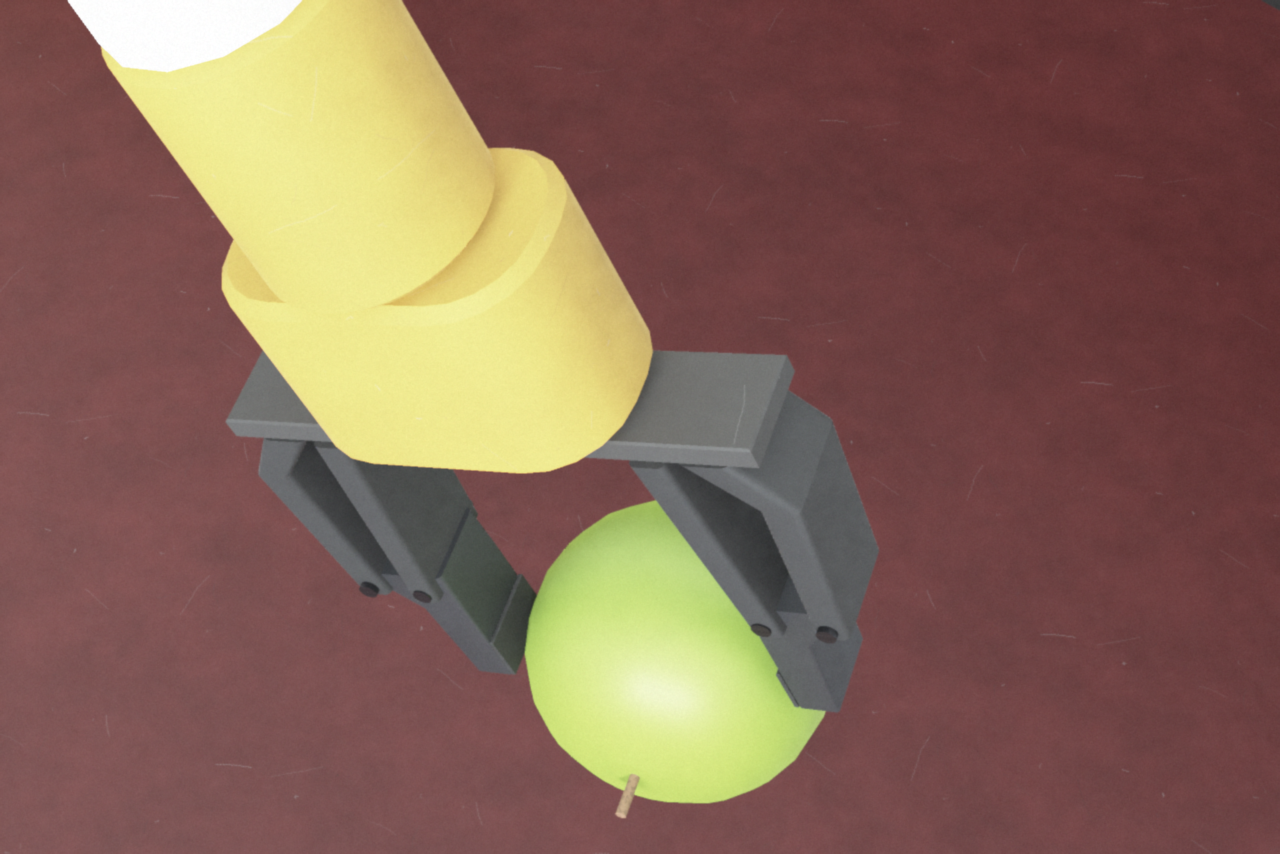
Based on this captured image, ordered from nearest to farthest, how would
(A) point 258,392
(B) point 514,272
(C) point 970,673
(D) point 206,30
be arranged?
(D) point 206,30
(B) point 514,272
(A) point 258,392
(C) point 970,673

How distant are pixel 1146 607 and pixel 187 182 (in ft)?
3.06

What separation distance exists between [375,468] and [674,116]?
1.70 m

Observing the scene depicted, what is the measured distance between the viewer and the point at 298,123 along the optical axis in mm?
375

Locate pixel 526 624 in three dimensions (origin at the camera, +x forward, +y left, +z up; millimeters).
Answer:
(548, 27, -48)

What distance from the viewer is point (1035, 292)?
200.6 centimetres

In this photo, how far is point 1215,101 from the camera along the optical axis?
7.226 ft

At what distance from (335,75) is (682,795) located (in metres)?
0.22

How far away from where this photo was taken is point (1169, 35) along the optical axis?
227.3cm

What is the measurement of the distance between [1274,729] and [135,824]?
32.88 inches

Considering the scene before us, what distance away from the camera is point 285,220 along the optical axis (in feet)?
1.28

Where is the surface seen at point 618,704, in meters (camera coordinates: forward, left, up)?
(0.508, 0.005, -0.062)

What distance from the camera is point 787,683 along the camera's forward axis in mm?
501

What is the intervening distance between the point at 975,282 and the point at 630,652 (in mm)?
1546

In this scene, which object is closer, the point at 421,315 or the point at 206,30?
the point at 206,30

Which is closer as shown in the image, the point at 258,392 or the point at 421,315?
the point at 421,315

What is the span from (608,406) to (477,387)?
0.03 meters

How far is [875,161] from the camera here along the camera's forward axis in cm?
212.0

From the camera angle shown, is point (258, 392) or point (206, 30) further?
point (258, 392)

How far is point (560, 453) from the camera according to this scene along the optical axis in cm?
43.3

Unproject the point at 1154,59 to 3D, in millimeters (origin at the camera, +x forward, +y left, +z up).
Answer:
(2244, -510, 364)

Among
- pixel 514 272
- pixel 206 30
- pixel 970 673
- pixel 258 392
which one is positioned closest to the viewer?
pixel 206 30

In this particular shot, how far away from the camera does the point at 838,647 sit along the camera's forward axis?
500 mm
